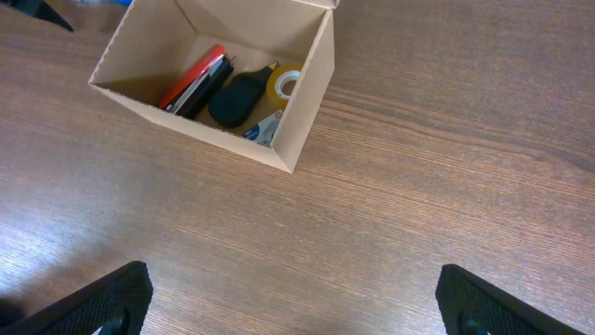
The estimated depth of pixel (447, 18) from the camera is 34.8 cm.
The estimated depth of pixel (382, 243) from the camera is 30.6 cm.
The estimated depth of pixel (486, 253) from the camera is 29.0 cm.
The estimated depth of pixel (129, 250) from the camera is 34.5 cm.
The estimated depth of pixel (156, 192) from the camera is 35.5 cm.
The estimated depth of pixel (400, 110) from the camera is 33.3 cm.
